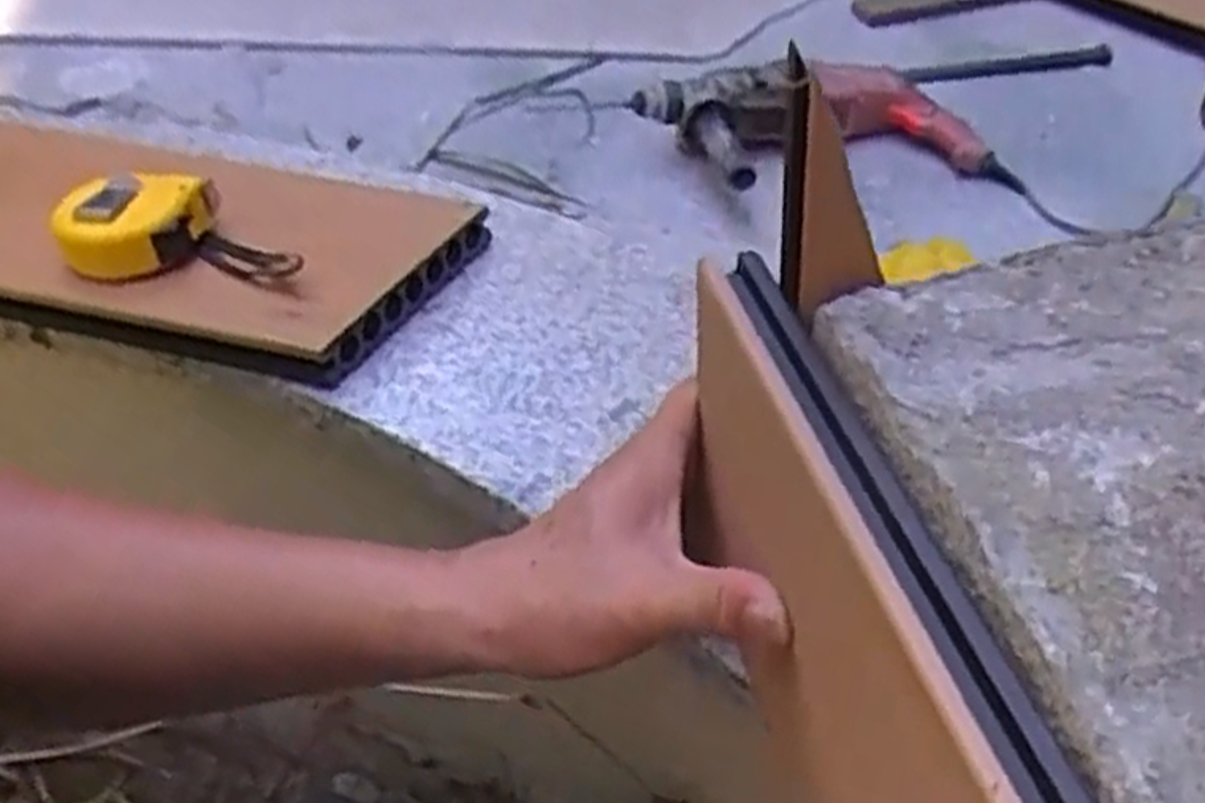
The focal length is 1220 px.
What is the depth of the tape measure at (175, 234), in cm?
63.7
